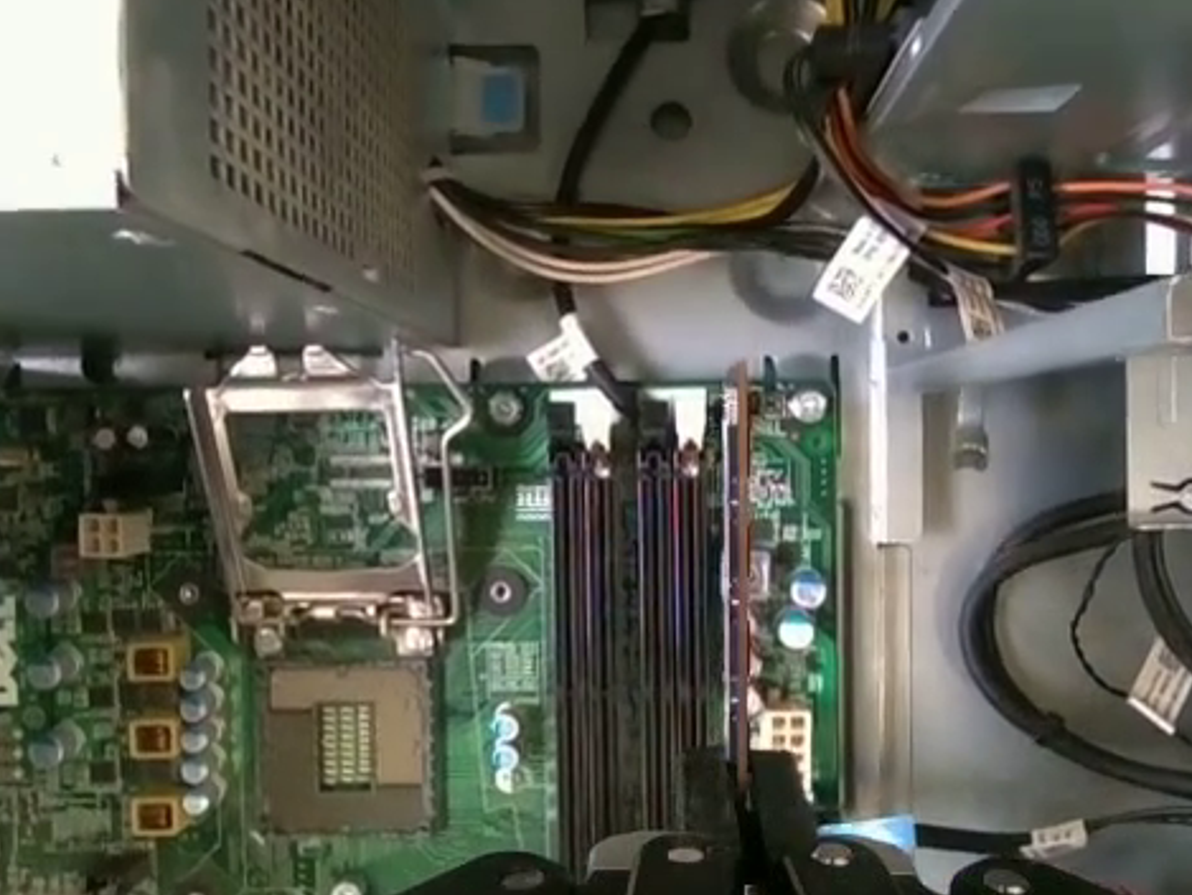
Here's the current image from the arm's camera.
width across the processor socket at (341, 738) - 4.0 centimeters
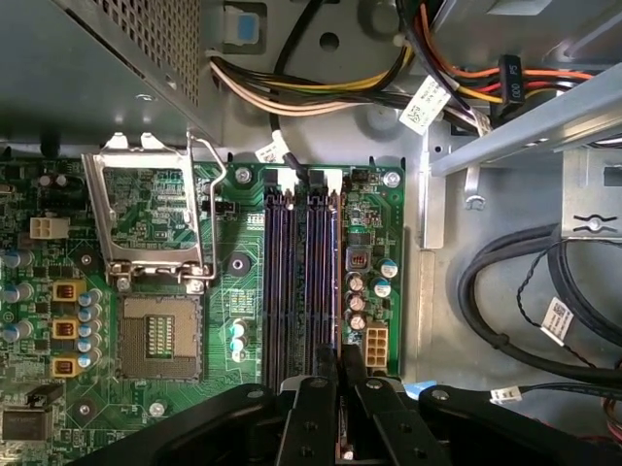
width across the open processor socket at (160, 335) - 3.9 centimeters
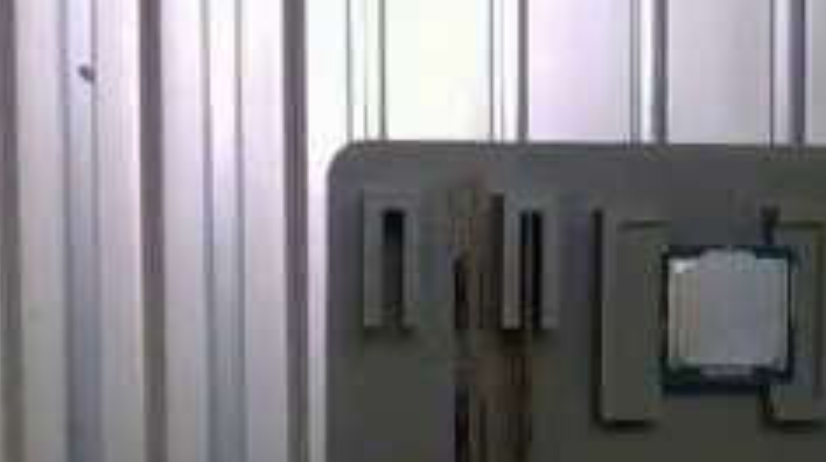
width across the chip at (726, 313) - 3.3 centimeters
